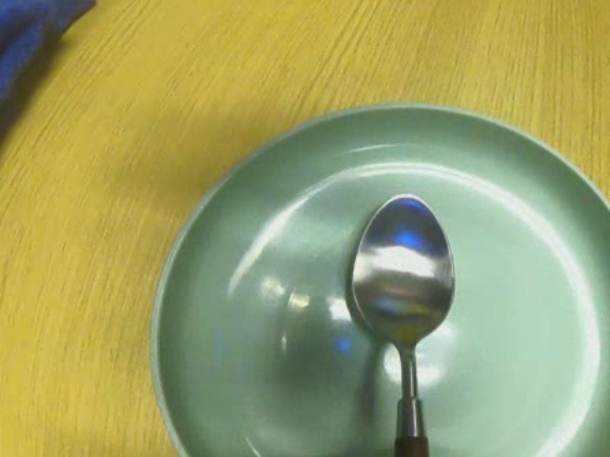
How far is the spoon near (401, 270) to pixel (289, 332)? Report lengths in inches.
2.0 inches

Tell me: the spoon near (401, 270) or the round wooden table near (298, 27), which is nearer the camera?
The spoon

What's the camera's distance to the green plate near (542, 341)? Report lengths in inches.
6.3 inches

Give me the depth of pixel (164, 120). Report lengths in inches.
8.0 inches

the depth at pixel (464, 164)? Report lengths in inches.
6.9 inches

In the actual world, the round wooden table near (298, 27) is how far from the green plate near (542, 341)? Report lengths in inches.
8.8 inches

